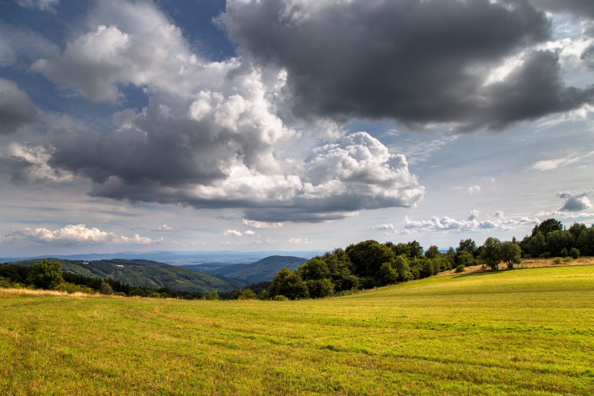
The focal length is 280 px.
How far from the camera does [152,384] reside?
11.2m

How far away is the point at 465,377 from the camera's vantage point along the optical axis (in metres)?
11.8

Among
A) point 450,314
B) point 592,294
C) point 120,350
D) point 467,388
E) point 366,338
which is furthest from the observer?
point 592,294

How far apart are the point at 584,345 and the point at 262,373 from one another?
17363 millimetres

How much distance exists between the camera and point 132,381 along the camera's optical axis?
37.5 ft

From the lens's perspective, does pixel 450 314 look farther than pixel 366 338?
Yes

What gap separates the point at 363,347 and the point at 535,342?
982cm

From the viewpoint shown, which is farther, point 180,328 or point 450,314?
point 450,314

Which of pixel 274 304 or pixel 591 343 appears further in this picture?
pixel 274 304

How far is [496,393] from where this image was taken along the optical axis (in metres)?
10.5

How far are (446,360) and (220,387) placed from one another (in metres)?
10.7

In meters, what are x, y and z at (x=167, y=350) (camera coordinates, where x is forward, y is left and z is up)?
(15.16, 7.02, -8.25)

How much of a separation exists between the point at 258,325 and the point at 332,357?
360 inches

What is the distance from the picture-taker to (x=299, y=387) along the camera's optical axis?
435 inches

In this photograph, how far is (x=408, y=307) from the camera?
3186 centimetres

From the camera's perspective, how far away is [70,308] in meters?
26.1

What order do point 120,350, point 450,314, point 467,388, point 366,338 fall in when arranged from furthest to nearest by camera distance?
point 450,314 → point 366,338 → point 120,350 → point 467,388

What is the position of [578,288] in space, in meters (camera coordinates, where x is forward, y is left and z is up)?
(39.91, -40.11, -12.85)

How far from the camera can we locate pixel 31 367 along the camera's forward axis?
40.3 ft

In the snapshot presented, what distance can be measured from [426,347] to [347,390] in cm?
744

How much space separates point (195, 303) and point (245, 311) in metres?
11.5

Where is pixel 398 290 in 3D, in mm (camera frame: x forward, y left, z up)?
(69812, -25364, -22924)

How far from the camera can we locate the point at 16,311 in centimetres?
2325
